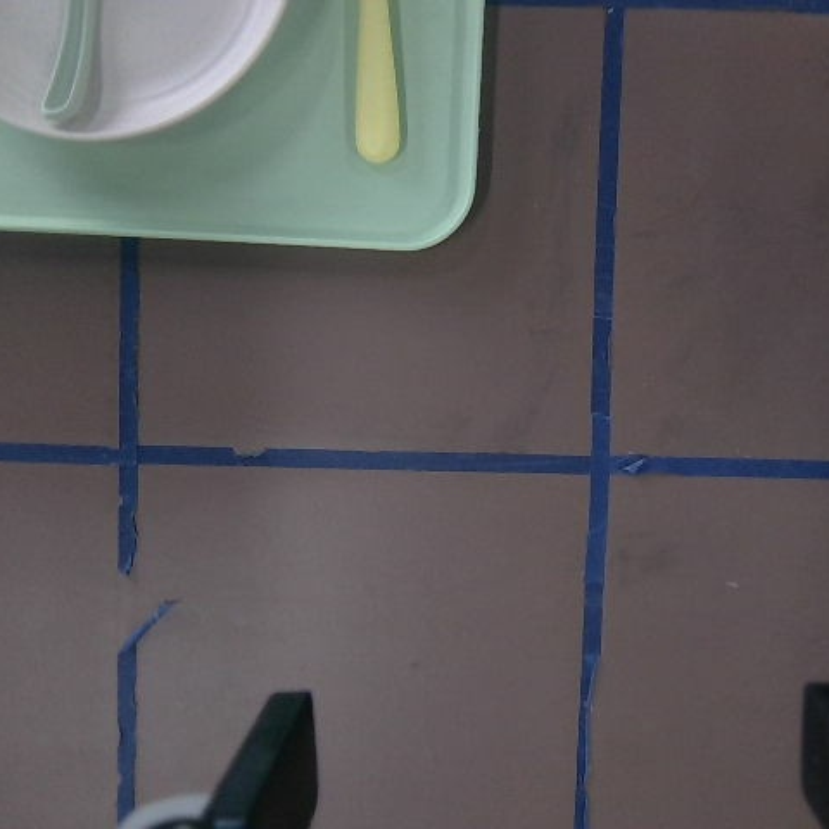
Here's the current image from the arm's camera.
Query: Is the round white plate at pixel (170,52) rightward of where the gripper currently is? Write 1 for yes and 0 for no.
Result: 0
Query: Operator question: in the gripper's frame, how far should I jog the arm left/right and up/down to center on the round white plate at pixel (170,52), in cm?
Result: left 17.5; up 21.3
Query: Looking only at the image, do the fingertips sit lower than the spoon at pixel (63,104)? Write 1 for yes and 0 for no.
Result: 1
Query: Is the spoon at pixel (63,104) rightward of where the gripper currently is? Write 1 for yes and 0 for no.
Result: 0
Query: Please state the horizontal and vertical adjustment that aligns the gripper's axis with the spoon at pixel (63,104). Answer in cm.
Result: left 23.1; up 18.9
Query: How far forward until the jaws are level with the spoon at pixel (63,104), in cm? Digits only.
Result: 25.9
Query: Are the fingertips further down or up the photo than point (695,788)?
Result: up
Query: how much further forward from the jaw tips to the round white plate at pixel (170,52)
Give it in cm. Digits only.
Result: 25.9
